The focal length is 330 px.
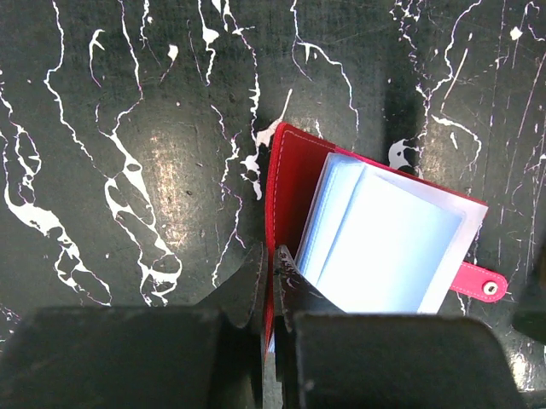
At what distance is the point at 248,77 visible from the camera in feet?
0.587

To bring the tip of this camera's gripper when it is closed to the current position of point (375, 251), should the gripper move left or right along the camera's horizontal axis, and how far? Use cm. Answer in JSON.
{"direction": "right", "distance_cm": 4.5}

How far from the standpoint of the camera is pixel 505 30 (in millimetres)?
183

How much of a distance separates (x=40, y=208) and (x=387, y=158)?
203 millimetres

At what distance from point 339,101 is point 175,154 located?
9.7 cm

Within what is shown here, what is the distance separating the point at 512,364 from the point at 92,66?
34.4 cm

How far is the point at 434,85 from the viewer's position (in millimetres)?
188

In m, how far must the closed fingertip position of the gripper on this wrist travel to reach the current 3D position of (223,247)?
0.062

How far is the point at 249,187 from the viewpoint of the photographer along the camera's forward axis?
19.5 centimetres

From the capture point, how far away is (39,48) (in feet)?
0.547

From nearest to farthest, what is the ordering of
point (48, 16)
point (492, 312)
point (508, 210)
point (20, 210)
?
point (48, 16) < point (20, 210) < point (508, 210) < point (492, 312)

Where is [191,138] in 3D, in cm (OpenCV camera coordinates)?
(-4.6, -3.9, 18.5)

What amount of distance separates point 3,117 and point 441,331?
221 mm

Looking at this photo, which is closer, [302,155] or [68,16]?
[302,155]

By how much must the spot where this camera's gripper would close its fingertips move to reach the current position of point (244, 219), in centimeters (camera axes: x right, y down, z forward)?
(-1.6, -1.2, 5.1)

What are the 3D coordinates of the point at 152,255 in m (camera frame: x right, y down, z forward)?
(-0.074, 0.029, 0.202)

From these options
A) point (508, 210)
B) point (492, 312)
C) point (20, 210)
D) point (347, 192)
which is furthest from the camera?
point (492, 312)

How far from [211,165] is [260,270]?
9.8cm

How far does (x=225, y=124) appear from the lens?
0.184m

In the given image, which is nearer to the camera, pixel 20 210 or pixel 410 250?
pixel 410 250

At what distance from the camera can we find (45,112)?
0.574 feet

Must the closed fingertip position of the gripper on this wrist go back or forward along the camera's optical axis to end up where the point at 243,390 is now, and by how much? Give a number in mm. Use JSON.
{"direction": "back", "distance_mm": 90}

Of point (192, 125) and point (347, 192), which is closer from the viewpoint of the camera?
point (347, 192)

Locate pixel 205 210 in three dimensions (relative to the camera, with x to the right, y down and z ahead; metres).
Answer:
(-0.041, 0.001, 0.197)

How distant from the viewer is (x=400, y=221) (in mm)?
140

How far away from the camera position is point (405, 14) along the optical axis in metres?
0.177

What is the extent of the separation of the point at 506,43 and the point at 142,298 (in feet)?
0.860
